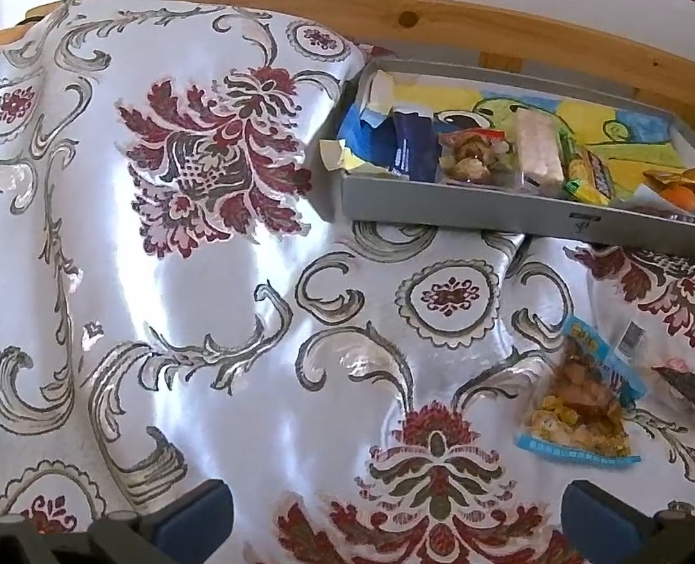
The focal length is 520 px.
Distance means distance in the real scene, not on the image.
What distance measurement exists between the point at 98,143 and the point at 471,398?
28.1 cm

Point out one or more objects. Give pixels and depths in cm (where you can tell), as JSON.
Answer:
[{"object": "blue-edged clear packet", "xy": [585, 408]}, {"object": "grey tray", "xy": [540, 218], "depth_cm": 33.7}]

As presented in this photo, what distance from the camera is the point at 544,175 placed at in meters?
0.356

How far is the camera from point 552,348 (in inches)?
11.25

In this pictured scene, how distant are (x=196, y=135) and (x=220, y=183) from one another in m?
0.053

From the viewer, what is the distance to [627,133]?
1.605ft

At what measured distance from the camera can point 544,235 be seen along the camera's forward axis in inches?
13.76

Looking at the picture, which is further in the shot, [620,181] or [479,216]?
[620,181]

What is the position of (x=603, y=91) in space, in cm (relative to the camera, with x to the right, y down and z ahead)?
(28.5, -23.1, 51.4)

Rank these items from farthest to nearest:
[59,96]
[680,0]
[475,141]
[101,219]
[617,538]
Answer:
[680,0] → [475,141] → [59,96] → [101,219] → [617,538]

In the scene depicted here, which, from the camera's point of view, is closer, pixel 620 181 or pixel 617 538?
pixel 617 538

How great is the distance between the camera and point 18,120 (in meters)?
0.324

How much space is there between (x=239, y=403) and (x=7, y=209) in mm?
212

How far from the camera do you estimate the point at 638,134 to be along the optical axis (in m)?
0.489

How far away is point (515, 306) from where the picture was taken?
1.009 ft

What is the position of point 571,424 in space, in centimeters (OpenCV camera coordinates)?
(12.6, 7.9, 26.4)

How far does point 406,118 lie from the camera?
449mm

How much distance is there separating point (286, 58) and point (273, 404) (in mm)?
299
